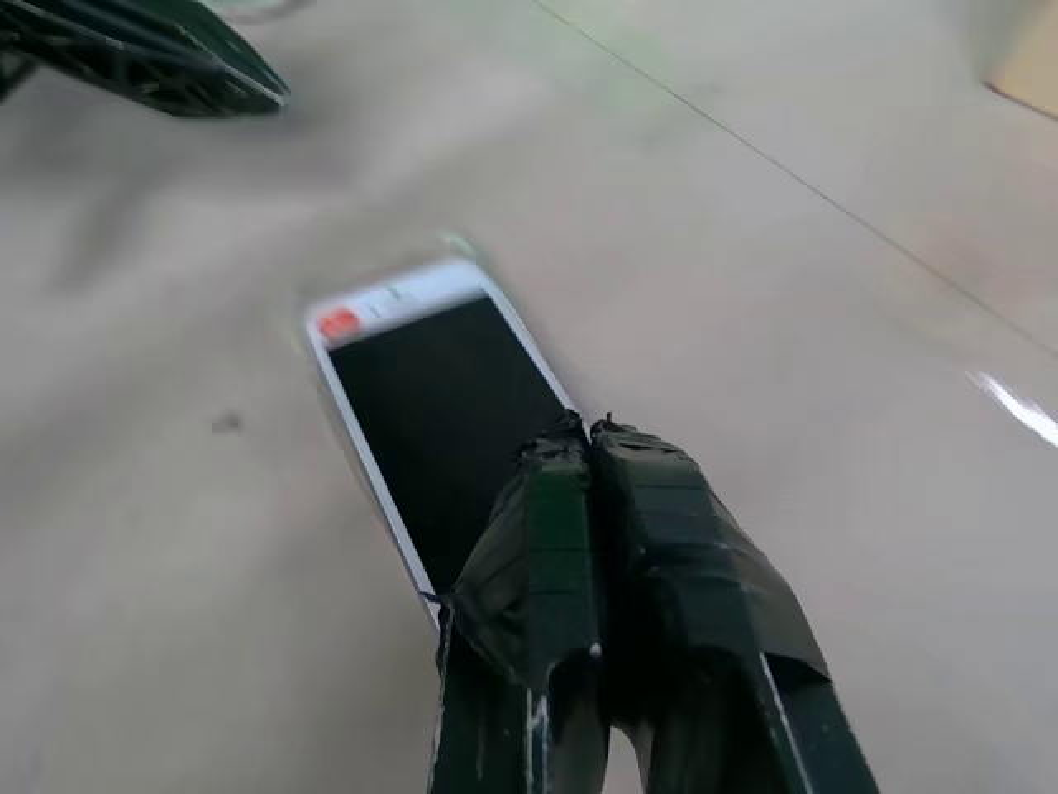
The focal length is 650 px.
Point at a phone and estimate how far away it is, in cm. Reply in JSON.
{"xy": [390, 331], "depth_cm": 18.8}
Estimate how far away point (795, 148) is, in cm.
24.0
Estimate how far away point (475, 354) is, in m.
0.185
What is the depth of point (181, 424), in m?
0.174
